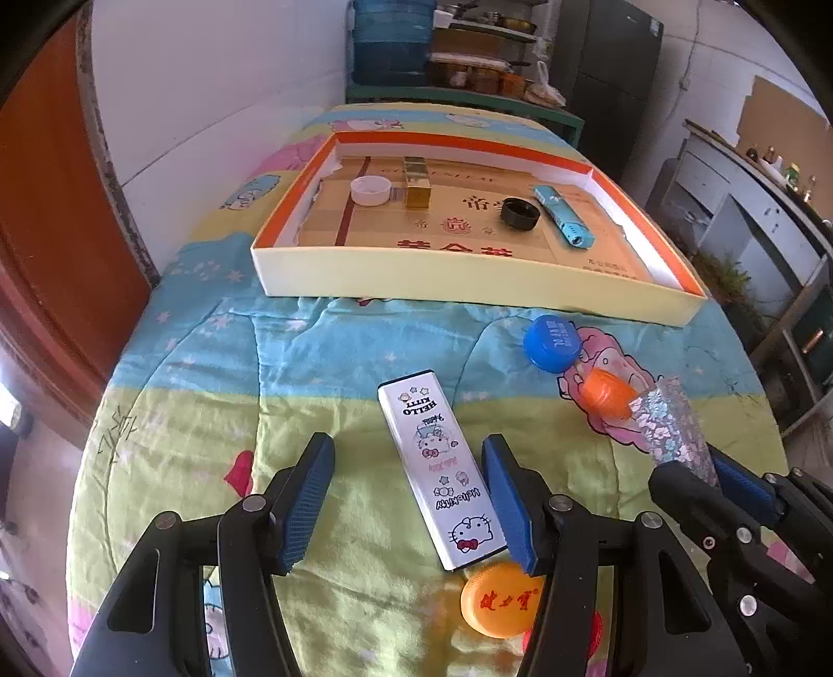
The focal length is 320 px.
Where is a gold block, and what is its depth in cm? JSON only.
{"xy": [417, 183], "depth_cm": 21.2}
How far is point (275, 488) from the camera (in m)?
0.082
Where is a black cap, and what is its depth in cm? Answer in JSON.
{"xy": [519, 214], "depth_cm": 22.8}
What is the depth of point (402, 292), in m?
0.167
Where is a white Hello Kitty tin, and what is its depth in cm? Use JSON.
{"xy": [443, 474], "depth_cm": 11.0}
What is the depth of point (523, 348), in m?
0.158
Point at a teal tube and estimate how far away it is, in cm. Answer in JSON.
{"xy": [565, 216], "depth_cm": 22.3}
